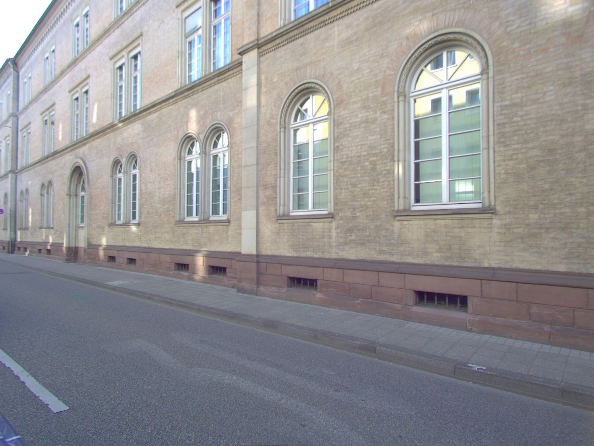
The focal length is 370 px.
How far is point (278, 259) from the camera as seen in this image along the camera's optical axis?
8.38m

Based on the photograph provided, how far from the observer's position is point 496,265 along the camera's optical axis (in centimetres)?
556

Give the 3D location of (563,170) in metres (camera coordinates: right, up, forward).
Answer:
(3.50, 0.67, 5.08)

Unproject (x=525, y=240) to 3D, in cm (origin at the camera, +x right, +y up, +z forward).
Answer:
(315, -23, 531)

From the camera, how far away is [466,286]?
18.8ft

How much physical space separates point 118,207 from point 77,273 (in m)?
3.22

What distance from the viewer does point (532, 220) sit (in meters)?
5.30

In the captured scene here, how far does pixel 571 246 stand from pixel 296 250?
4.69 m

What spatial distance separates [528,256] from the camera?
530 cm

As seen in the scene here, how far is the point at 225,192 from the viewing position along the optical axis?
10882 mm

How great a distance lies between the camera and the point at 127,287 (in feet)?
33.4

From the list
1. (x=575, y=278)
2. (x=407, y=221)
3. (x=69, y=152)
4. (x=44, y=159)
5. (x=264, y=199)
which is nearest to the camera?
(x=575, y=278)

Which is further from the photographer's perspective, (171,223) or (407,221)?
(171,223)

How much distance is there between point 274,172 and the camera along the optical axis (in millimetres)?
8527

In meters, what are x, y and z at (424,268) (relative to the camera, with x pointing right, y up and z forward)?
(2.08, -0.73, 6.20)

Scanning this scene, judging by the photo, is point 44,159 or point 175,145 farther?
point 44,159

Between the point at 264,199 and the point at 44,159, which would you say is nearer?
the point at 264,199

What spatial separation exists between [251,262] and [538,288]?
559cm

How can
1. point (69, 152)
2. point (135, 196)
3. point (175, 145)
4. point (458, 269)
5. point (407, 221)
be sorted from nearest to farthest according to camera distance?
point (458, 269)
point (407, 221)
point (175, 145)
point (135, 196)
point (69, 152)

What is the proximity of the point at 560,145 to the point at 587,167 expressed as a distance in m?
0.41

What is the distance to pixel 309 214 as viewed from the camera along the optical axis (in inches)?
313

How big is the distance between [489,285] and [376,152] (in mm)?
2844

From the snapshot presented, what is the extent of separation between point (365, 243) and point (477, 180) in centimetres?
214
